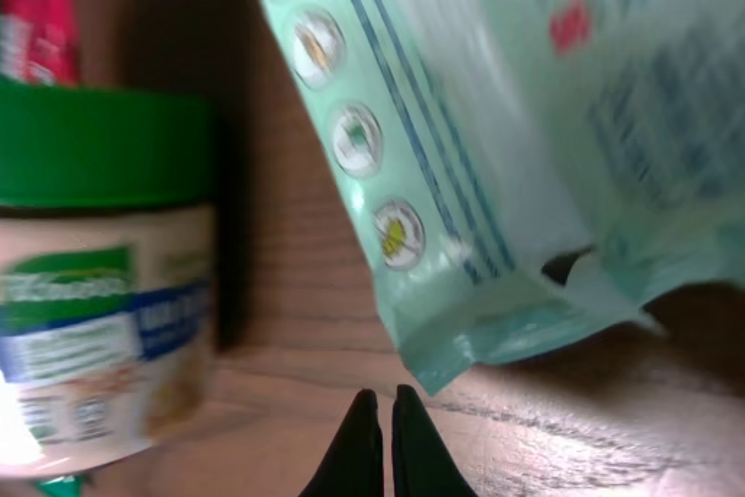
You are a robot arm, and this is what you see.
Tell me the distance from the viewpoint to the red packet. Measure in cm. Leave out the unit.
15.4
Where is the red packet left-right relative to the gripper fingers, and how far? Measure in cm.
left: 11.4
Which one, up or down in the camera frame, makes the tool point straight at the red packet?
up
